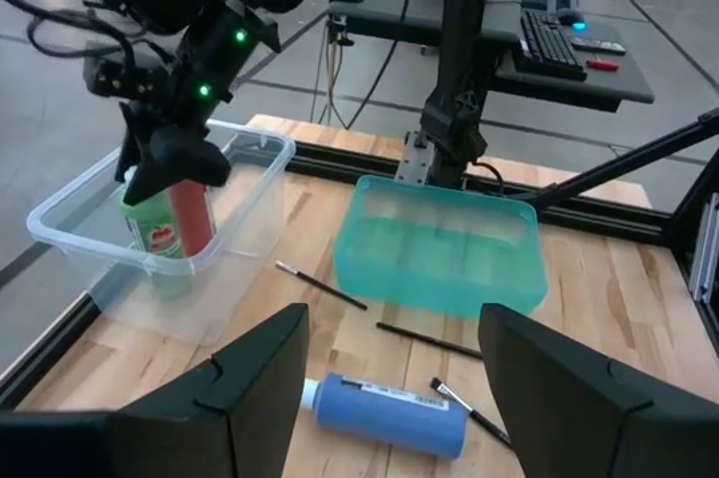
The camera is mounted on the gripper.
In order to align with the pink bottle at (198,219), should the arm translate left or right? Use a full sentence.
Horizontally, the pink bottle at (198,219) is offset from the gripper to the left.
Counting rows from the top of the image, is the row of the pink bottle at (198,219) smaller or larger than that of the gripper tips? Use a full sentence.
The row number is smaller for the pink bottle at (198,219).
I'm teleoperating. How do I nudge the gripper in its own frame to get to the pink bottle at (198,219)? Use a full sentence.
Move the gripper 19.4 centimeters to the left, 8.6 centimeters down and 37.8 centimeters forward.
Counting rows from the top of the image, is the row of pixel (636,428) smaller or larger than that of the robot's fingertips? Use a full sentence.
The row number is larger for pixel (636,428).
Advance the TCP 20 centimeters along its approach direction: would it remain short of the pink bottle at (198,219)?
Yes
